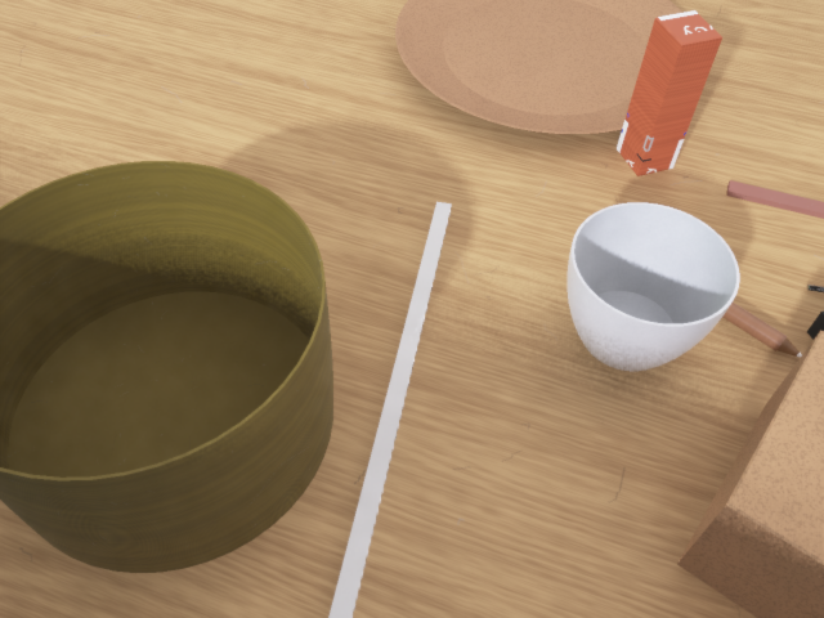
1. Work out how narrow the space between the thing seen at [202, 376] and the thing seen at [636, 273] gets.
10.3 centimeters
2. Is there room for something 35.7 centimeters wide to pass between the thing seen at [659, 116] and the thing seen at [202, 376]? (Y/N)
N
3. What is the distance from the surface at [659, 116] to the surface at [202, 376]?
26.1 centimeters
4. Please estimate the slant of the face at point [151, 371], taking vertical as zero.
90 degrees
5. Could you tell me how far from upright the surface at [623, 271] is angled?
21 degrees
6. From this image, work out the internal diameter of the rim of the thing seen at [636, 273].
6.7 centimeters
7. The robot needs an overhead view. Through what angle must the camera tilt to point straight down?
38 degrees
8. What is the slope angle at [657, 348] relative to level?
81 degrees
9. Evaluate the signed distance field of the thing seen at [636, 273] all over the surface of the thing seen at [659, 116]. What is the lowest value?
7.7 centimeters
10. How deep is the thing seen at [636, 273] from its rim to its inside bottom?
4.7 centimeters
